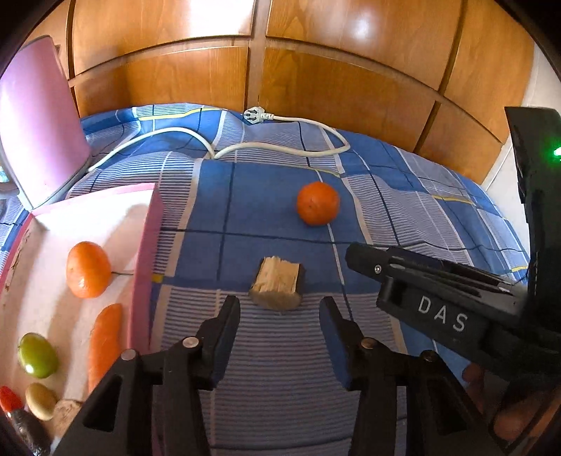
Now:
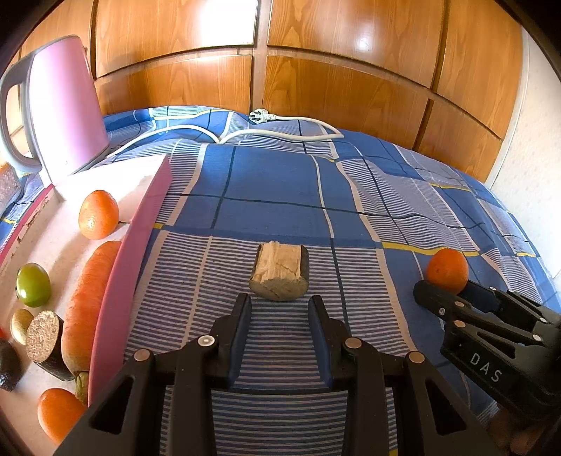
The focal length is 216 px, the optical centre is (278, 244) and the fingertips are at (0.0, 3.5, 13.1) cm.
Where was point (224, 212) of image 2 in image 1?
[229, 255]
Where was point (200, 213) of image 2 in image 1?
[201, 257]
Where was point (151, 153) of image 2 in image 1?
[138, 170]
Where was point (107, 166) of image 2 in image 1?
[90, 195]
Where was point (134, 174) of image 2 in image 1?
[120, 206]
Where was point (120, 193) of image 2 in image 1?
[106, 230]
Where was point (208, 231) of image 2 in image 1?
[214, 283]
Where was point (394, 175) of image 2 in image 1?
[400, 190]
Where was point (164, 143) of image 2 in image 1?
[153, 157]
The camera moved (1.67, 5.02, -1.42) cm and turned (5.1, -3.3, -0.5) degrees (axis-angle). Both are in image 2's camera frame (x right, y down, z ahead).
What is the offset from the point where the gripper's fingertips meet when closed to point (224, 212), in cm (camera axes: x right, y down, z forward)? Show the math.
Same point in image 1: (229, 255)
Lens distortion: small
Without the rotation = (229, 255) rotated by (-5.1, 3.3, 0.5) degrees = (241, 274)
Parallax in y = 274 − 212 = 62 px
Pixels from centre = 274 − 244 = 30 px
Depth = (focal length × move down − pixels from centre × move ahead) / parallax = (216 × 5.02 − 30 × (-1.42)) / 62 = (1084.32 − (-42.6)) / 62 = 1126.92 / 62 = 18.2 cm
Right of the camera = (x − centre x) × depth / focal length = (224 − 278) × 18.2 / 216 = -4.5 cm
Down from the camera = (y − centre y) × depth / focal length = (212 − 244) × 18.2 / 216 = -2.7 cm
From the fingertips = (right, down, depth) − fingertips = (-4.5, -2.7, 18.2) − (0.0, 3.5, 13.1) = (-4.5, -6.2, 5.1) cm
If I closed now, would that point be between the fingertips? no
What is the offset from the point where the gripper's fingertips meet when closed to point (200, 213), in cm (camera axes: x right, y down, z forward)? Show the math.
Same point in image 1: (201, 257)
Lens distortion: small
Without the rotation = (201, 257) rotated by (-5.1, 3.3, 0.5) degrees = (214, 275)
Parallax in y = 275 − 213 = 62 px
Pixels from centre = 275 − 244 = 31 px
Depth = (focal length × move down − pixels from centre × move ahead) / parallax = (216 × 5.02 − 31 × (-1.42)) / 62 = (1084.32 − (-44.02)) / 62 = 1128.34 / 62 = 18.2 cm
Right of the camera ≈ -6.9 cm
Down from the camera ≈ -2.7 cm
From the fingertips = (right, down, depth) − fingertips = (-6.9, -2.7, 18.2) − (0.0, 3.5, 13.1) = (-6.9, -6.2, 5.1) cm
If I closed now, would that point be between the fingertips? no
